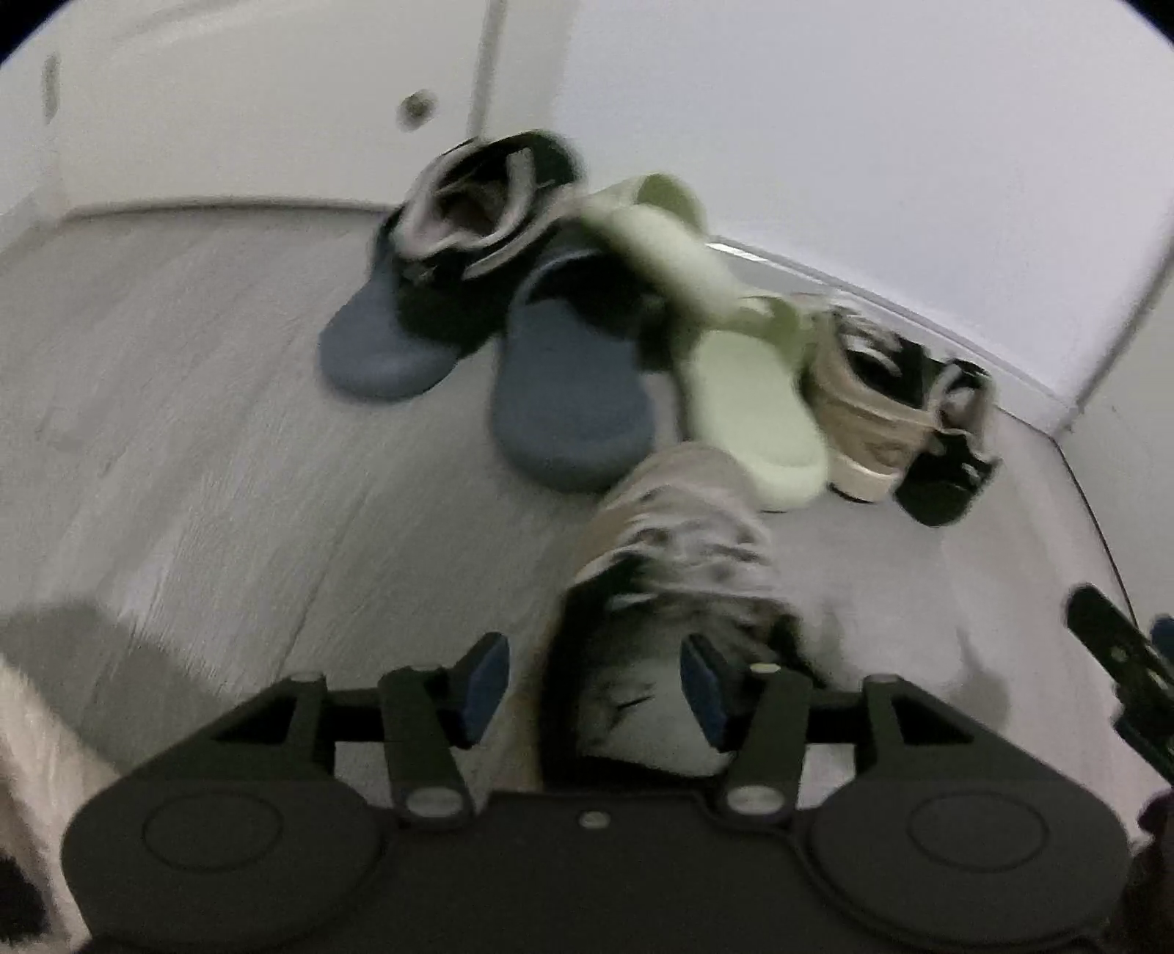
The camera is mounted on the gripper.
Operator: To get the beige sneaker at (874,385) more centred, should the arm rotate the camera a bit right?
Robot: Yes
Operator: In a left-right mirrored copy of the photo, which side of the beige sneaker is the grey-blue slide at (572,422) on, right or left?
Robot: Right
